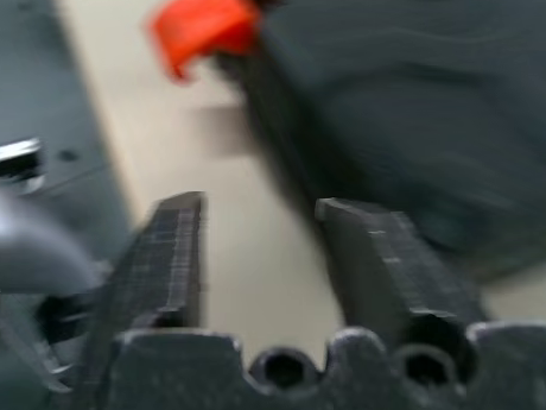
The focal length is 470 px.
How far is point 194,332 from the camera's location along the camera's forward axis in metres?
0.06

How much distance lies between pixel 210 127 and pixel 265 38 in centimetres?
5.1

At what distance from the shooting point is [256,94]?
7.02 inches

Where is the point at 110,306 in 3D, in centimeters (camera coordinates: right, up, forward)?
(-2.5, -1.5, 7.0)

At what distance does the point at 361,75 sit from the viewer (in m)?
0.15

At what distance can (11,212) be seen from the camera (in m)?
0.42

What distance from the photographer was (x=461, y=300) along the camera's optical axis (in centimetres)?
7.3

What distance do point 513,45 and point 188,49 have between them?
0.362 ft

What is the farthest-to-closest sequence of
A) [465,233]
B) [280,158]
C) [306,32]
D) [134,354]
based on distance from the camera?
[280,158] → [306,32] → [465,233] → [134,354]

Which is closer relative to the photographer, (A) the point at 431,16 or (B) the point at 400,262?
(B) the point at 400,262

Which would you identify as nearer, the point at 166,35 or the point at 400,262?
the point at 400,262

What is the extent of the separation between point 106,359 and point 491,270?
133 millimetres

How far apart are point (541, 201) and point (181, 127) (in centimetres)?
13.1

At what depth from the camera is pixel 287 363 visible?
0.212ft

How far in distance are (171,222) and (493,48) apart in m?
0.13

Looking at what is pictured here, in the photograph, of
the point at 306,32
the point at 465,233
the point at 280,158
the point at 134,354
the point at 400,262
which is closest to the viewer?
the point at 134,354

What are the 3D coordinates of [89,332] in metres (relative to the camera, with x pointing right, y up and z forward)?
(-0.027, -0.019, 0.068)

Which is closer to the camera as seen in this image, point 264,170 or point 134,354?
point 134,354

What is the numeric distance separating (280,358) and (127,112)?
0.16 m

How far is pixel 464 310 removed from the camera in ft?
0.24

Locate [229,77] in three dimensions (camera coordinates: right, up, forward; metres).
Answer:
(-0.019, 0.057, 0.209)

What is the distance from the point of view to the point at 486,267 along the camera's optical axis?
152mm

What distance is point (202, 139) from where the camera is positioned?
19.4 cm
